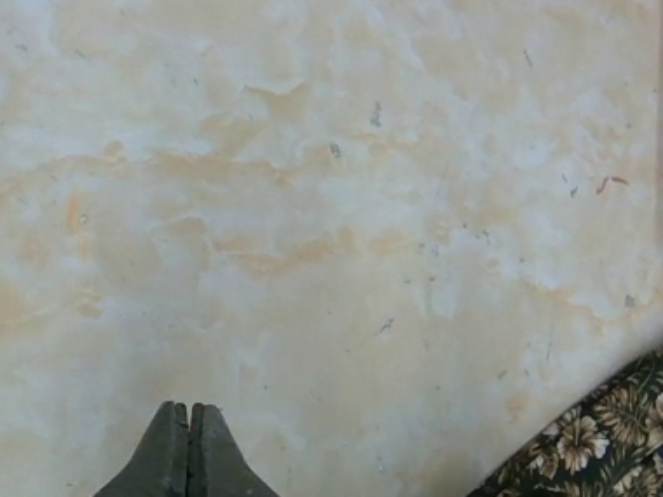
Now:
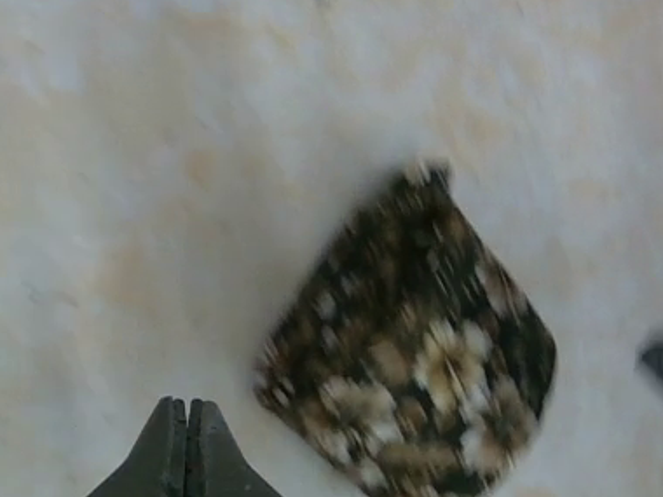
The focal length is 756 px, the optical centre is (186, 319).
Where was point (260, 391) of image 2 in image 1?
out of view
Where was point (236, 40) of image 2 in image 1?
[565, 315]
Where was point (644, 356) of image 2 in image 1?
moved
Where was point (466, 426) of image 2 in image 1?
out of view
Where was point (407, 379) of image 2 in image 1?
out of view
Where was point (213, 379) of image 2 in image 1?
out of view
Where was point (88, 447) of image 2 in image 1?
out of view
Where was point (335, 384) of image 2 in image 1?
out of view
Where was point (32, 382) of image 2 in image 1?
out of view
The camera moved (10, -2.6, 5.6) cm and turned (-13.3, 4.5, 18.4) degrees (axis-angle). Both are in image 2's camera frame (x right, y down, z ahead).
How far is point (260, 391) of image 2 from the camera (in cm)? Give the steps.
Match in image 1: out of view, so can't triangulate
Depth by eye: about 25.8 cm
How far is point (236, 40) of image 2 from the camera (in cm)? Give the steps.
Match in image 1: (565, 315)
Lens distortion: small
With the camera's turn undone = (565, 315) rotated by (13.3, -4.5, -18.4) degrees = (461, 29)
Disparity in x = 461 - 236 = 225 px
Pixels from centre = 461 - 186 = 275 px
Depth = (focal length * move right - pixels from centre * move ahead) / disparity = (756 * 10 - 275 * 5.6) / 225 = (7560 - 1540) / 225 = 6020 / 225 = 26.8 cm
